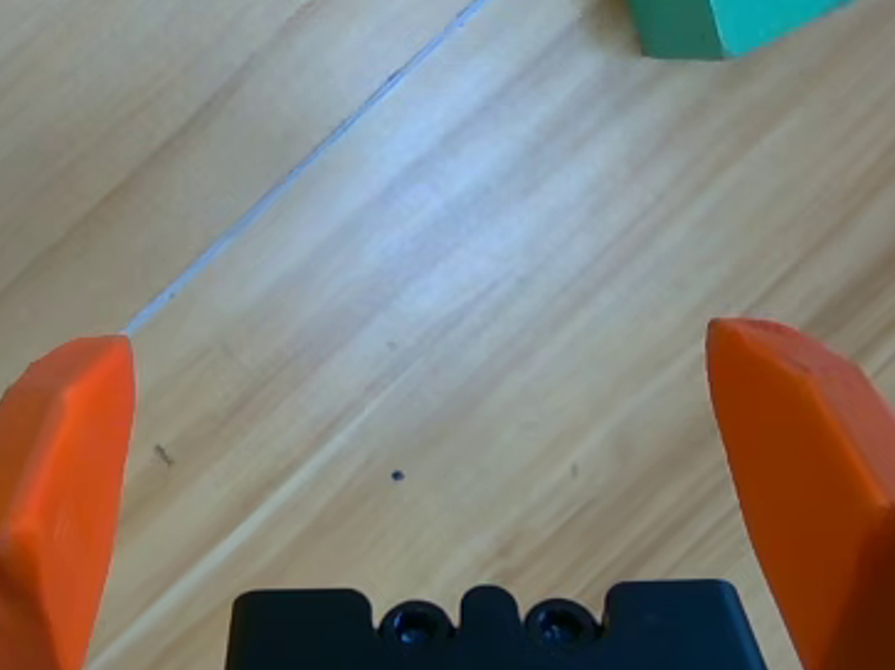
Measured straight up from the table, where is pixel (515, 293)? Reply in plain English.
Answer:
It's 0.0 cm up.
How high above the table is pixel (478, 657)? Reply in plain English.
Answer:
Its height is 20.2 cm.
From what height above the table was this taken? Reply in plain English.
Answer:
It's 26.2 cm up.
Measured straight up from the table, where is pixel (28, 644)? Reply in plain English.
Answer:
Its height is 17.1 cm.
